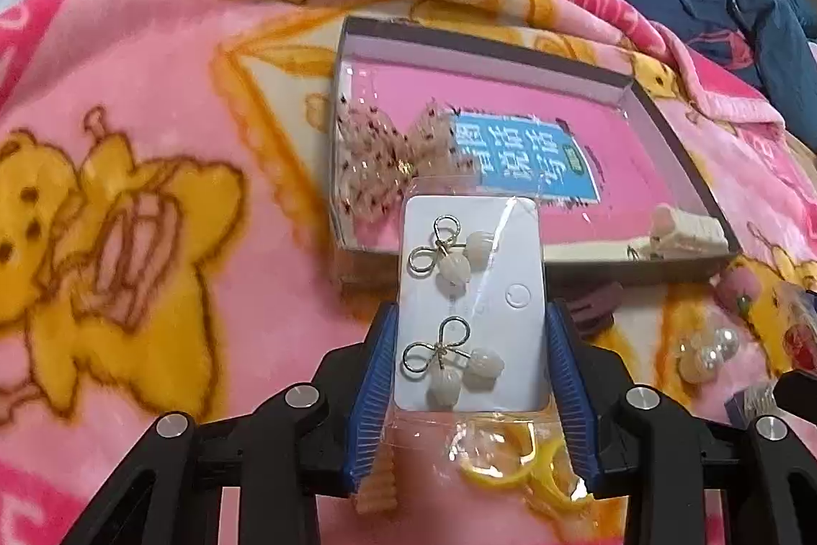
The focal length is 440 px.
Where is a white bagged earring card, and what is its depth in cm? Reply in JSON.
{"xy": [472, 295], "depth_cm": 11.9}
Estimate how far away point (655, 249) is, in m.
0.316
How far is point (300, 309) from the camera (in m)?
0.206
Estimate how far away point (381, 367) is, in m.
0.095
